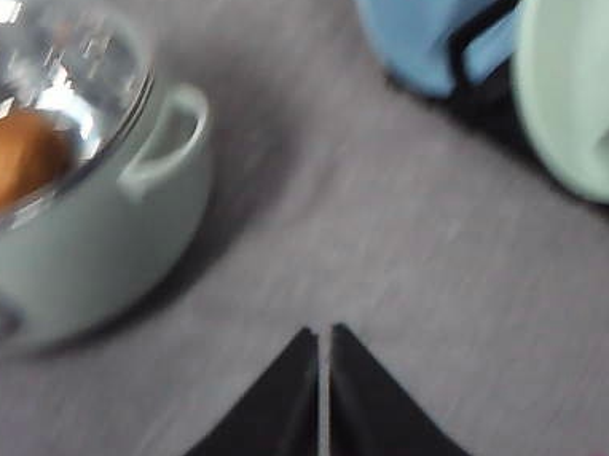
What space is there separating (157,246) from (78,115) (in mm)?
160

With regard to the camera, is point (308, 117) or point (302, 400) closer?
point (302, 400)

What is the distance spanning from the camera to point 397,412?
9.5cm

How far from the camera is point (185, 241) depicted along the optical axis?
48.4cm

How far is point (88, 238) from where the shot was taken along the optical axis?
41.8cm

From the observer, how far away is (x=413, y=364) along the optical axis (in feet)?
1.450

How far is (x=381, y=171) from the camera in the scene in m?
0.531

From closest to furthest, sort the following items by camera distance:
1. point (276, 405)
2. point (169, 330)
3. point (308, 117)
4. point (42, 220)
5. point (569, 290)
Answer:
point (276, 405) < point (42, 220) < point (569, 290) < point (169, 330) < point (308, 117)

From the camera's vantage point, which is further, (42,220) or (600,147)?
(600,147)

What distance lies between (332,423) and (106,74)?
1.526 ft

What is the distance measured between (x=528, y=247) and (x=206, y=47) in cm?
34.6

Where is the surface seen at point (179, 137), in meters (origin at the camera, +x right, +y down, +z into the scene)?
(-0.078, -0.056, 0.448)

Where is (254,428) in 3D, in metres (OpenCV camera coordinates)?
(-0.006, 0.025, 0.091)

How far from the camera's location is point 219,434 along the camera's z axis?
9.0 centimetres

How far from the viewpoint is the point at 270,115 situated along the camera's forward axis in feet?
1.919

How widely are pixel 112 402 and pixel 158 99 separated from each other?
19.1 centimetres

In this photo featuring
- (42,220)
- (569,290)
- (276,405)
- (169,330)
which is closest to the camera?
(276,405)

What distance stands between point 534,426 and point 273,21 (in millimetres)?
419

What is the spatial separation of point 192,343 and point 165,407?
4.3 centimetres

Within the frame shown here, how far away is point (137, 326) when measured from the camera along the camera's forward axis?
0.491 m

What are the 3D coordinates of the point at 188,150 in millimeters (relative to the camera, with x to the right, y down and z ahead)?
(-66, -44, 410)

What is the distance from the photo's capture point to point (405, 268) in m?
0.480

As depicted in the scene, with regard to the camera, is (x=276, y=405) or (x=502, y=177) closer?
(x=276, y=405)
